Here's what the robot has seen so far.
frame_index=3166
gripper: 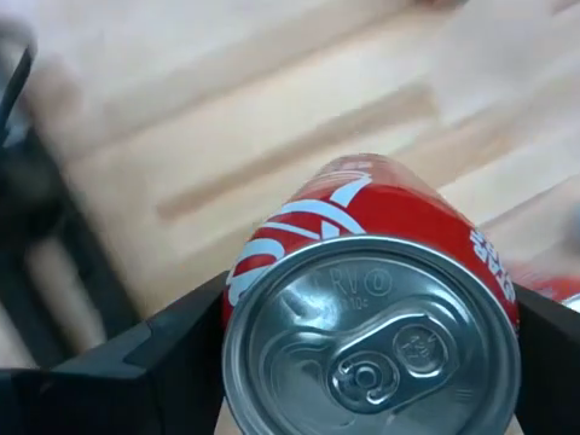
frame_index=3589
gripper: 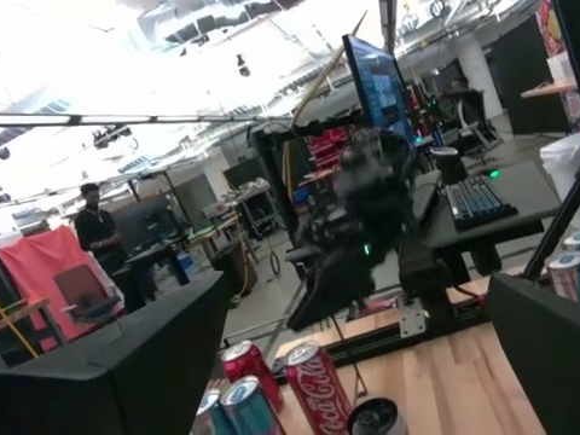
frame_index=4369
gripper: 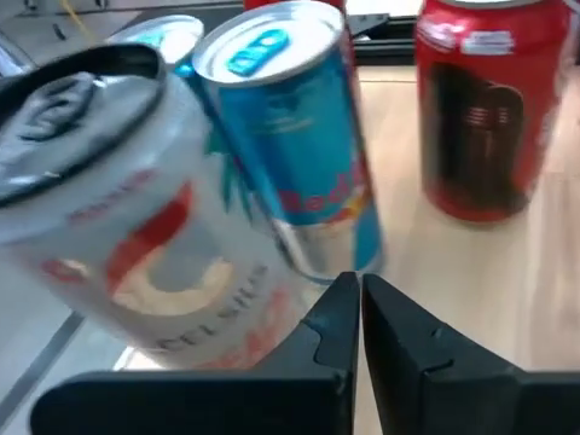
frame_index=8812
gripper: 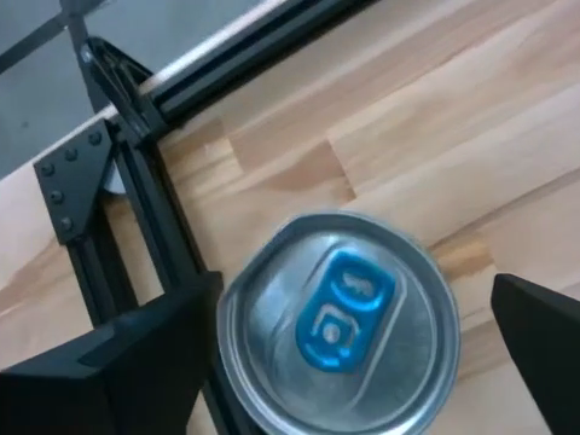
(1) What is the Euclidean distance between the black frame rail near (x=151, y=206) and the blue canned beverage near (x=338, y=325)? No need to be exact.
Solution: Measured point to point, the black frame rail near (x=151, y=206) and the blue canned beverage near (x=338, y=325) are 189 mm apart.
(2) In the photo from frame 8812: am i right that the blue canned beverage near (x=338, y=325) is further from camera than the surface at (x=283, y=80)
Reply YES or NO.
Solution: NO.
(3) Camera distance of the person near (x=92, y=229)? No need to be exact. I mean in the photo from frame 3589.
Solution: Along the camera's viewing axis, the person near (x=92, y=229) is 4256 mm out.
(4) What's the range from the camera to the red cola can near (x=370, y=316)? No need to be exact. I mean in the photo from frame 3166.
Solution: The red cola can near (x=370, y=316) is at a depth of 73 mm.
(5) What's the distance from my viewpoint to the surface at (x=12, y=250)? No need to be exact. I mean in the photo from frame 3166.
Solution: The camera is separated from the surface at (x=12, y=250) by 281 mm.
